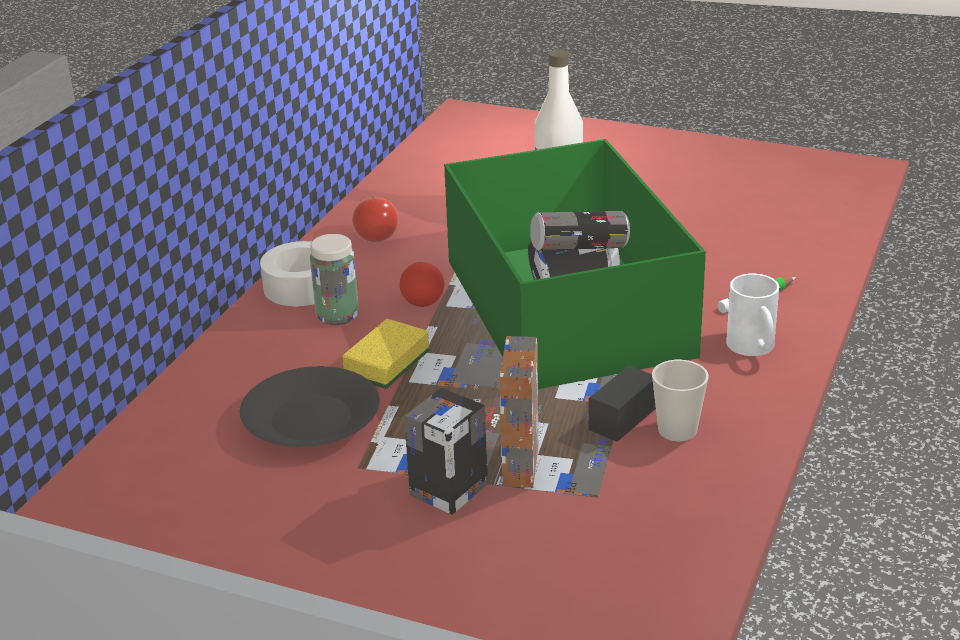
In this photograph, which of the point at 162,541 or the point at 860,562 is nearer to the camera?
the point at 162,541

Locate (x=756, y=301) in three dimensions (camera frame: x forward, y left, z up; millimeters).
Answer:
(2026, -378, 25)

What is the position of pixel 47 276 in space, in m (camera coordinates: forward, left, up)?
(1.899, 0.554, 0.056)

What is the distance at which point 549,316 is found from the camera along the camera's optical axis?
196.4 cm

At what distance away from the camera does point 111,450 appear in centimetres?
193.2

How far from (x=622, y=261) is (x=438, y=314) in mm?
315

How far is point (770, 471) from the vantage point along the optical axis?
1.851 meters

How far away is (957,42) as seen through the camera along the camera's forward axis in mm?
5006

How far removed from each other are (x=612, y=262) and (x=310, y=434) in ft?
1.699

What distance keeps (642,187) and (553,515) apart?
58.6 cm

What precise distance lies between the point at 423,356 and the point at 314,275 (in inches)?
7.94

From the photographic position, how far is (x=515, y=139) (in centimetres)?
270.6

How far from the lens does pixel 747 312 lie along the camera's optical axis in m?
2.039

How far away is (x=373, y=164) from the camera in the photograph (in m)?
2.751

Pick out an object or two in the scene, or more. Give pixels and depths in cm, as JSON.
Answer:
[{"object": "ball", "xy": [421, 284], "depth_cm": 217.1}, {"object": "mug", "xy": [752, 314], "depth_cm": 203.8}]

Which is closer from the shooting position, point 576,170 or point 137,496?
point 137,496

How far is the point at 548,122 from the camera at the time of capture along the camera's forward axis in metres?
2.284
